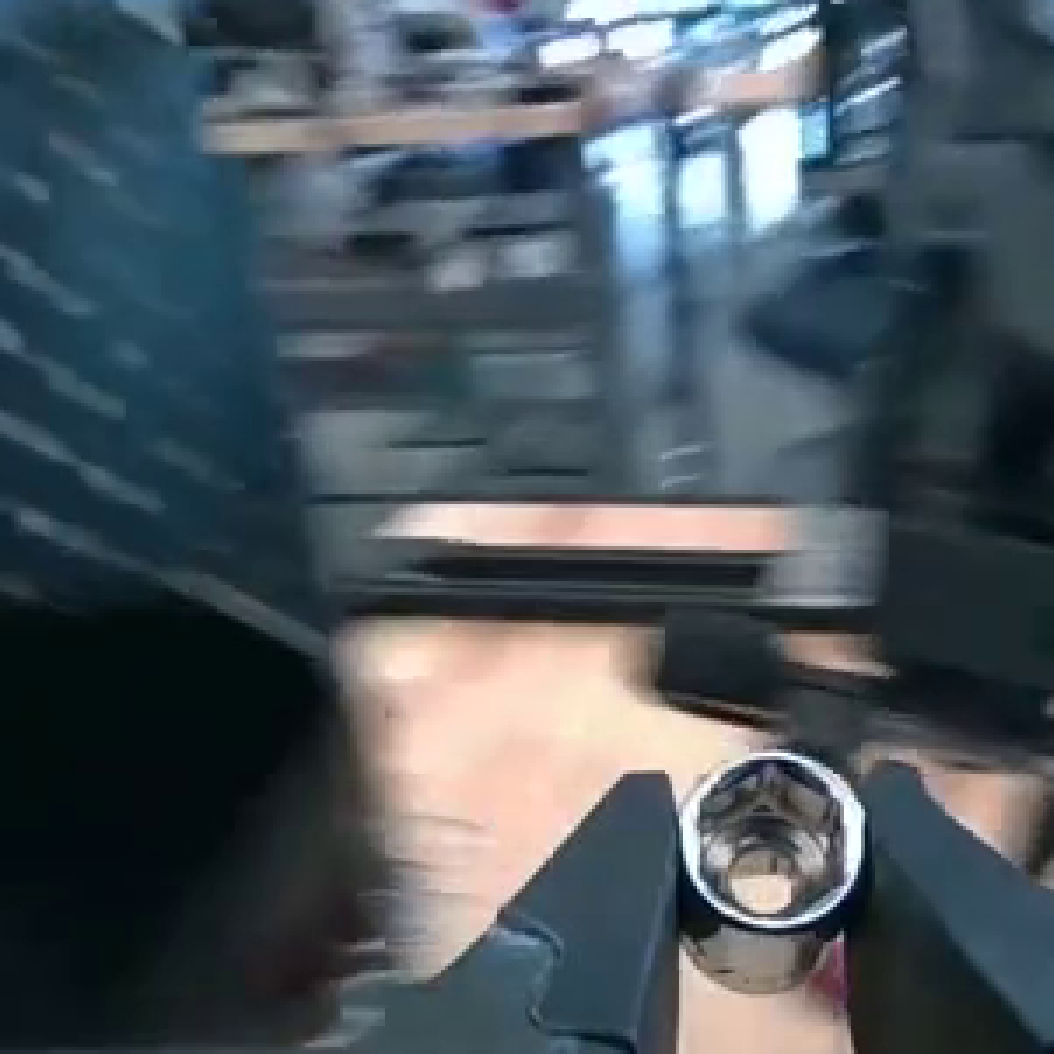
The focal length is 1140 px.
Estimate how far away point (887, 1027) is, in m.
0.09
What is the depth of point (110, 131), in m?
0.28
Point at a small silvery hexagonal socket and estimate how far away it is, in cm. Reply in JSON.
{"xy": [768, 870], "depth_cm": 9.6}
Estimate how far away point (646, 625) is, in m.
0.73
